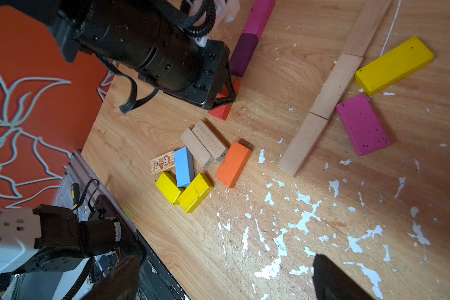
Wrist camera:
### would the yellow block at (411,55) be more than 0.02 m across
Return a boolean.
True

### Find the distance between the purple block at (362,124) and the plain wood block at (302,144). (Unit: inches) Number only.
2.5

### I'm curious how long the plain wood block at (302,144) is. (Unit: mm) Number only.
75

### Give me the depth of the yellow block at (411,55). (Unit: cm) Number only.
19.4

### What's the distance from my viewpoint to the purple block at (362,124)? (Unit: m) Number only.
0.204

